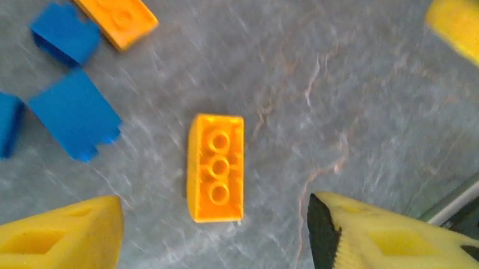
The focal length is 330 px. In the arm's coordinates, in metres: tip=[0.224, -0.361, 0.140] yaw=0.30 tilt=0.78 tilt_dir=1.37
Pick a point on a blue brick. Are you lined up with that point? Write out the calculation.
Blue brick: pixel (72, 109)
Where the gripper would land, going straight down: (130, 184)
Offset right in the image ≈ -0.038 m
Offset up in the image ≈ 0.041 m
Image right, in the arm's axes = (cos(yaw), sin(yaw)) = (cos(0.30), sin(0.30)) = (0.955, 0.296)
Image up, in the arm's axes = (-sin(yaw), cos(yaw)) = (-0.296, 0.955)
Move = offset right × image right + offset up × image up = -0.038 × (0.955, 0.296) + 0.041 × (-0.296, 0.955) = (-0.048, 0.028) m
Goal = tip + move = (0.224, -0.361) + (-0.048, 0.028) = (0.176, -0.333) m
Distance to move = √((-0.048)² + 0.028²) = 0.056 m
Lined up (within 0.02 m)? 0.056 ≥ 0.02, so no
